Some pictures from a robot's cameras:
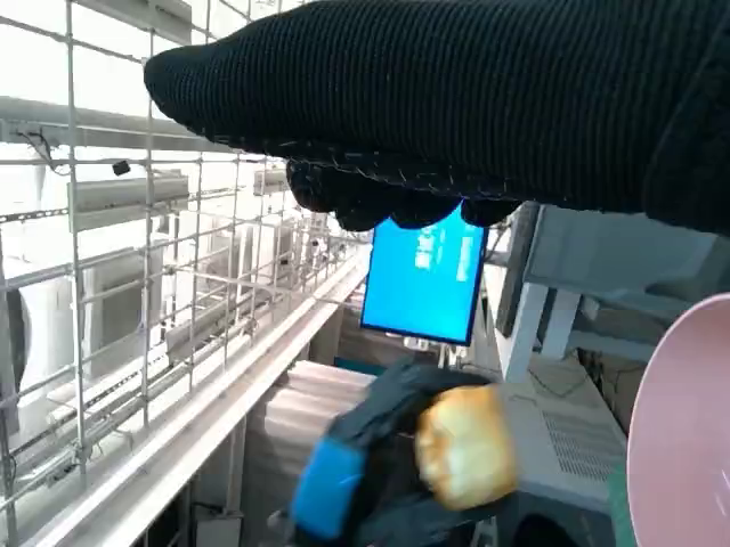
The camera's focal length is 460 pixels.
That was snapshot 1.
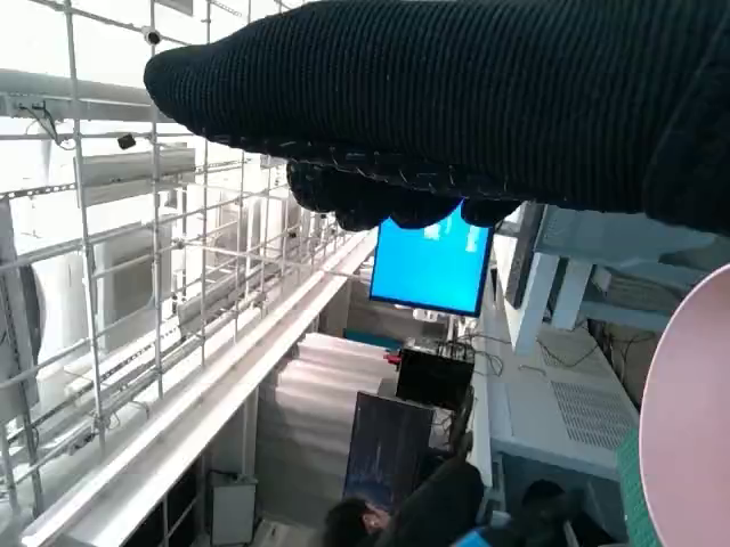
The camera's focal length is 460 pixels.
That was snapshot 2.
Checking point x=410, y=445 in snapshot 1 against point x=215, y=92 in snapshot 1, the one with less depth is point x=215, y=92 in snapshot 1.
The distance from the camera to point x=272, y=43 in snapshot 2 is three inches.
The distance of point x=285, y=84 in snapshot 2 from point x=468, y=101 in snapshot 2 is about one inch.
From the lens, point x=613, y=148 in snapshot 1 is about two inches away.
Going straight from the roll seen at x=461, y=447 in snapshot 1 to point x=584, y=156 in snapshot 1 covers six inches.
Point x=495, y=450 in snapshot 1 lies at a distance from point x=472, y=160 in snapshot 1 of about six inches.
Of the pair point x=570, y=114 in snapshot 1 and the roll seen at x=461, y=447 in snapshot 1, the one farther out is the roll seen at x=461, y=447 in snapshot 1.
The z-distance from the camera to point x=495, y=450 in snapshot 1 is seven inches.
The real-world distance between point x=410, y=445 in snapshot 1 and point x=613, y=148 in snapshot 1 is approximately seven inches.
